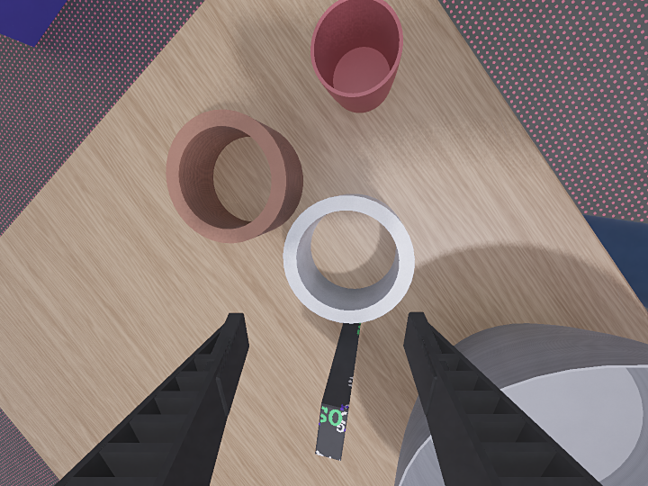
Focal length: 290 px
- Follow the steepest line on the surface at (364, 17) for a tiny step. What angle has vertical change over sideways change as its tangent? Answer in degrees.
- About 87 degrees
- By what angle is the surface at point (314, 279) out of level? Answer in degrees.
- About 90 degrees
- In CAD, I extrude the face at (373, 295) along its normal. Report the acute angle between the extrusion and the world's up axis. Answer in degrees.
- About 90 degrees
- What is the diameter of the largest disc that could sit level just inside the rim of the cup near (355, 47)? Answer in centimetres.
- About 5.1 cm
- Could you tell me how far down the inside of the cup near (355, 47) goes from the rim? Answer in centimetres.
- About 5.3 cm
